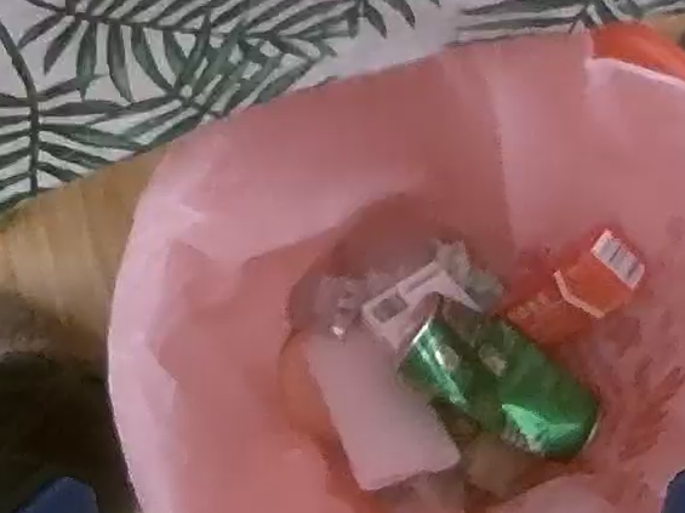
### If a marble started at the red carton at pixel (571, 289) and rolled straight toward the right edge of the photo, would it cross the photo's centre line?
no

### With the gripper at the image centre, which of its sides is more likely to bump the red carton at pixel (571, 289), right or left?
right

